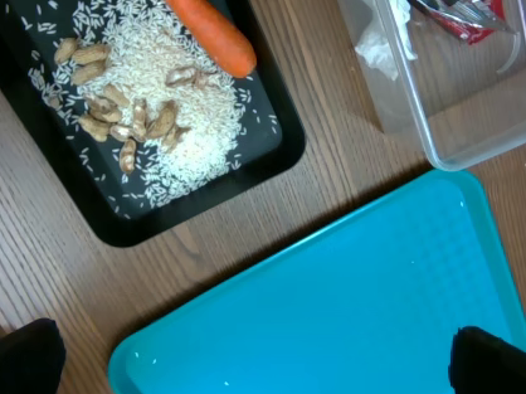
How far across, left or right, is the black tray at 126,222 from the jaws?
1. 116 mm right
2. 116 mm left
2.
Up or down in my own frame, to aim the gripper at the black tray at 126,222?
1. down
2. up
1.
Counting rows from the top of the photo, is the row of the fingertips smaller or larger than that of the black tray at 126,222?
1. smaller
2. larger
2.
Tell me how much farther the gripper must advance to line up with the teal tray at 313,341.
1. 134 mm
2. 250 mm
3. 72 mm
2.
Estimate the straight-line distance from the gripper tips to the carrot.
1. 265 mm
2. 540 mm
1.
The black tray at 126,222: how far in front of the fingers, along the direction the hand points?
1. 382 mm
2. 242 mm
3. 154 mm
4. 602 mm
2.
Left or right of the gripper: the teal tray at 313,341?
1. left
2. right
2.
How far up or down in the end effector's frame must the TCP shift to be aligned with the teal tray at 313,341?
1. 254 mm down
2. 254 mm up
1.
